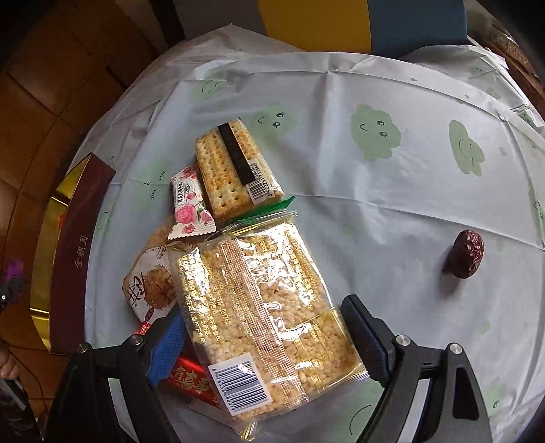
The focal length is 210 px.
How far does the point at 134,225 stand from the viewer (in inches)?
7.09

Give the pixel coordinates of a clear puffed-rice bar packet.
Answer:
(268,306)

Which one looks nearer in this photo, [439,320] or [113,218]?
[439,320]

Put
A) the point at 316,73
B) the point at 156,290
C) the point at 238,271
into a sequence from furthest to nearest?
the point at 316,73
the point at 156,290
the point at 238,271

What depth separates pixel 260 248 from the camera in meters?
0.109

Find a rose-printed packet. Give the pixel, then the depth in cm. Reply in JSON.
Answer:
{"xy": [191, 208], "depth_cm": 14.1}

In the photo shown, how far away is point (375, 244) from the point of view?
0.120 meters

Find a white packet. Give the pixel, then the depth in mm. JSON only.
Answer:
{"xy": [149, 286], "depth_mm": 127}

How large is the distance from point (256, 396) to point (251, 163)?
142mm

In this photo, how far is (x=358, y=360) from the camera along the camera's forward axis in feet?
0.279

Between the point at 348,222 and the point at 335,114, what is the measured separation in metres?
0.104

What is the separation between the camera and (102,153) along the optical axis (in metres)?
0.297

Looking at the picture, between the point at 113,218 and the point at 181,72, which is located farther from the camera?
the point at 181,72

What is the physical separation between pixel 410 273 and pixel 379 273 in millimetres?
22

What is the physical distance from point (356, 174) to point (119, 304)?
235mm

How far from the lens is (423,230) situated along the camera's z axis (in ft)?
0.368

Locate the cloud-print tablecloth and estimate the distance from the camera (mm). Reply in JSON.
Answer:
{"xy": [374, 190], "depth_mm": 130}

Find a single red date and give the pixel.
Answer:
(465, 254)

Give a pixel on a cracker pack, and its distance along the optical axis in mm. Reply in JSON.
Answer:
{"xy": [231, 167], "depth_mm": 147}

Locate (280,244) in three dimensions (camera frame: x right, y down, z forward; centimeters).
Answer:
(0.7, 0.4, 11.0)

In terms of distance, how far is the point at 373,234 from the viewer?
12.2cm

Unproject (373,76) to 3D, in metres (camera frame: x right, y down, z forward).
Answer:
(0.119, -0.182, 0.161)

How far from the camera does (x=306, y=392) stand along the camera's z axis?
0.077 metres
